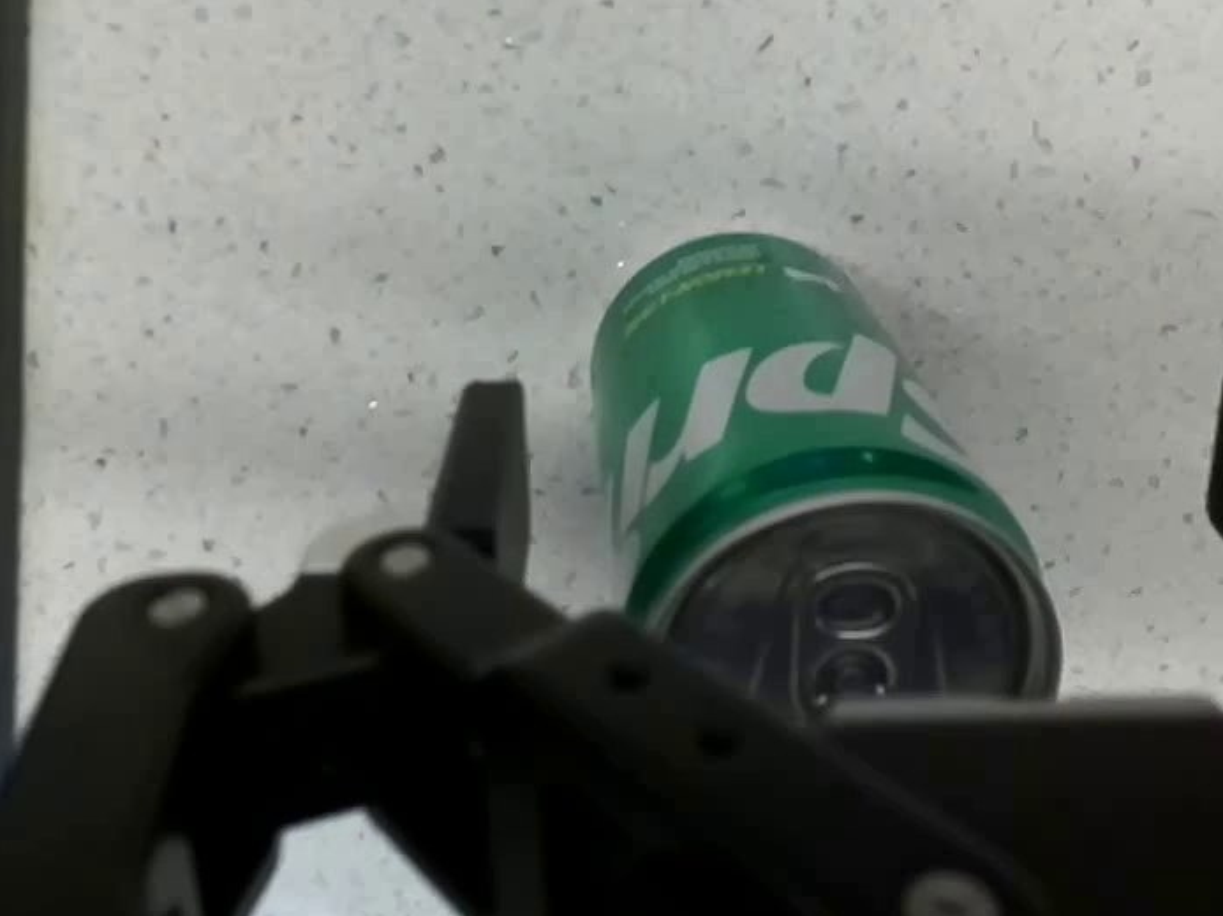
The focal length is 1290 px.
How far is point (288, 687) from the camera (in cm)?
11.2
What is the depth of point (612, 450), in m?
0.20
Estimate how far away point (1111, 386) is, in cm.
26.1
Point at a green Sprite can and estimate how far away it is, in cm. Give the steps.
Location: (825, 552)
Opposite edges: (612, 511), (961, 451)
Size in the image = sqrt((961 - 612)^2 + (511 - 451)^2) = 354 px
Actual size: about 4.8 cm
Depth = focal length * actual size / size in the image = 1290 * 4.8 / 354 = 17.5 cm
